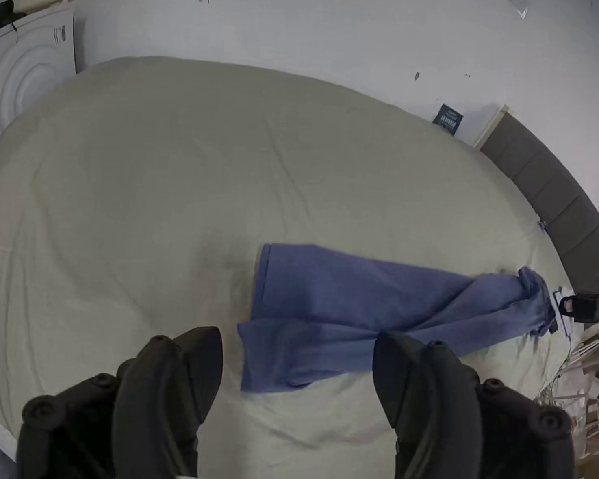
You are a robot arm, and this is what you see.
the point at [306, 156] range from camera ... 37.8 cm
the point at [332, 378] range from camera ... 18.9 cm
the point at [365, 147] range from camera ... 46.9 cm
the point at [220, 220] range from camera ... 25.5 cm
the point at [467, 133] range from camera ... 101.6 cm
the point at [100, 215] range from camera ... 20.8 cm
